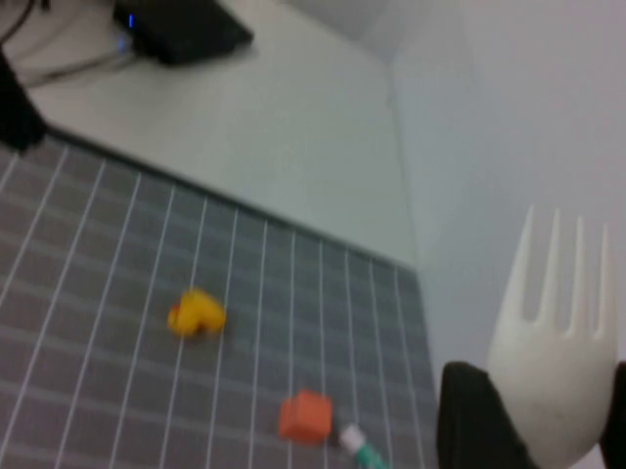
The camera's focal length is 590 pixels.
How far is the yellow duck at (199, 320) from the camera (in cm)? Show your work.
Actual size ~ 4.3 cm
Opposite edges: (180, 304), (213, 332)
Size in the image = sqrt((213 - 180)**2 + (332 - 304)**2) = 43 px
Depth = focal length * actual size / size in the image = 590 * 4.3 / 43 = 59.0 cm
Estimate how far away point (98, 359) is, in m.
0.504
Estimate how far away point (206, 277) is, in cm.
61.8
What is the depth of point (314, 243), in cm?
73.7
